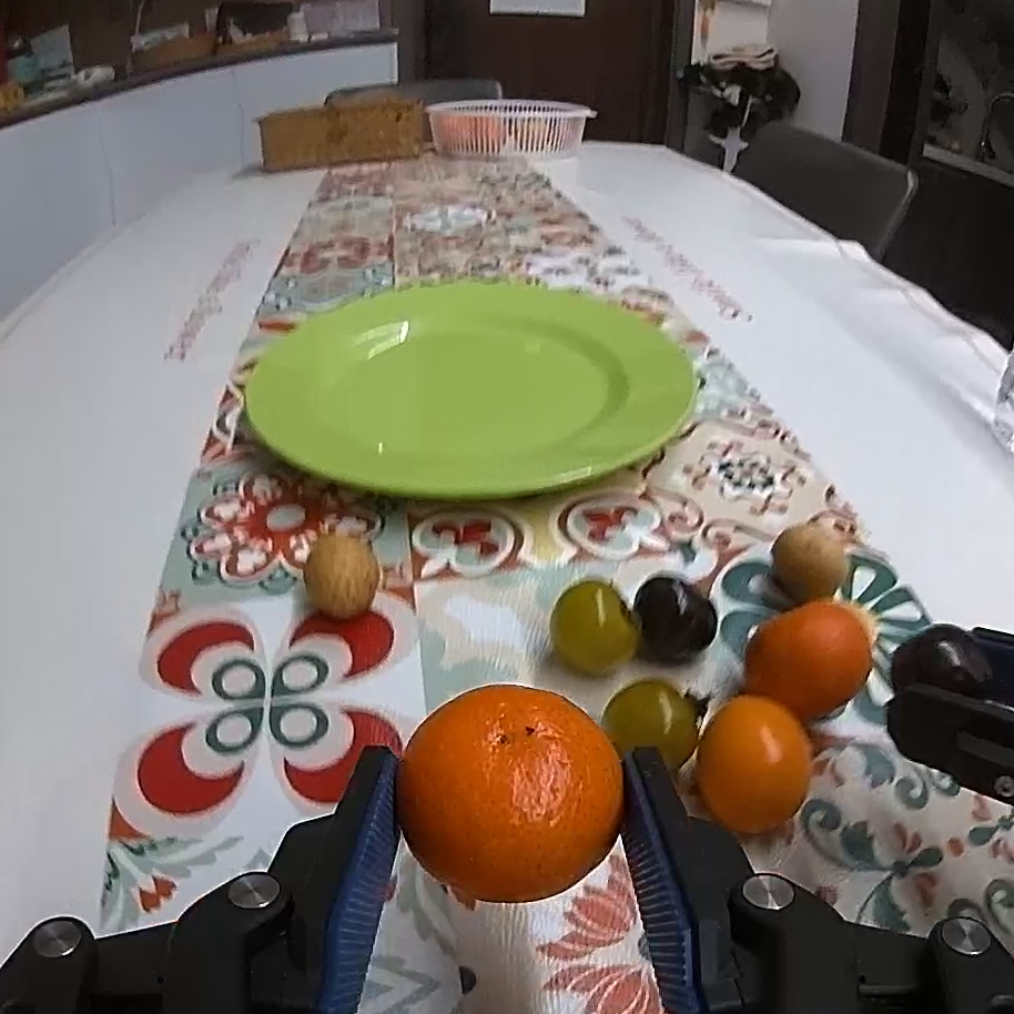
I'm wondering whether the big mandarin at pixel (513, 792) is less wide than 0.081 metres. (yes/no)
yes
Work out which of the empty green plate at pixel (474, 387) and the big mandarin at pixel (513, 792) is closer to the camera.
big mandarin
